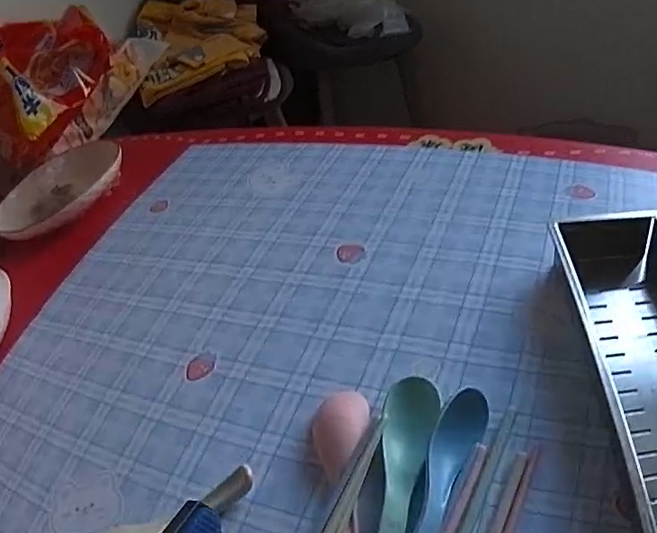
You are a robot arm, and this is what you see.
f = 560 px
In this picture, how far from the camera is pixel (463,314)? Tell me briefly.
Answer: Depth: 0.399 metres.
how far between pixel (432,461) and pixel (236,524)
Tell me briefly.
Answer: Estimated: 0.128 metres.
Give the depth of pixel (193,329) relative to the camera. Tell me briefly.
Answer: It's 0.453 metres away.
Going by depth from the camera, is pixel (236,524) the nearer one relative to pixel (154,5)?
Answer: Yes.
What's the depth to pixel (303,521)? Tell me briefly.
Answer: Estimated at 0.303 metres.
